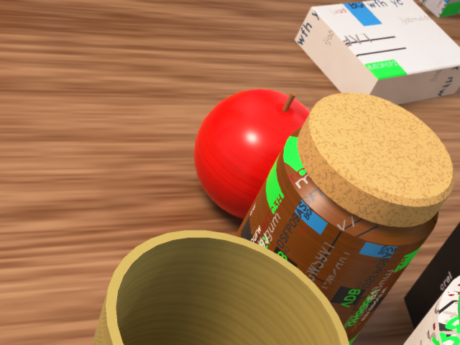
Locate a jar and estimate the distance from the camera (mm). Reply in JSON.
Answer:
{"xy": [353, 200], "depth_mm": 375}

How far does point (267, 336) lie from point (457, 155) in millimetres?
313

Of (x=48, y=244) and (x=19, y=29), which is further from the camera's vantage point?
(x=19, y=29)

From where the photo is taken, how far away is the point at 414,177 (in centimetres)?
38.5

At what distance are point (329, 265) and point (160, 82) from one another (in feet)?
0.70

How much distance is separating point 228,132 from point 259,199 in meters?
0.08

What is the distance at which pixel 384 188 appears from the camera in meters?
0.37

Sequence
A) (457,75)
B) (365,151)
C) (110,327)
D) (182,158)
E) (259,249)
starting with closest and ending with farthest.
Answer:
(110,327), (259,249), (365,151), (182,158), (457,75)

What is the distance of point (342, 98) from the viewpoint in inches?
15.93

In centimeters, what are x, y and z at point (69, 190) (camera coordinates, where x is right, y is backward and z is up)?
(-7.4, -49.0, -0.8)

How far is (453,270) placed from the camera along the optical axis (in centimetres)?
48.4

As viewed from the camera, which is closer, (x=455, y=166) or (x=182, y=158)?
(x=182, y=158)

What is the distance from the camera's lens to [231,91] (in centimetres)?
59.2

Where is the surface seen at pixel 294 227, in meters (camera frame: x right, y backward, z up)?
(0.024, -0.392, -0.020)

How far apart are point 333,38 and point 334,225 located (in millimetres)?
266

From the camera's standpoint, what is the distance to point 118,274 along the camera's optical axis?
308 mm

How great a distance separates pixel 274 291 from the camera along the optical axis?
1.119 feet

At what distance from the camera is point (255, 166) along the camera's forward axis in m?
0.48
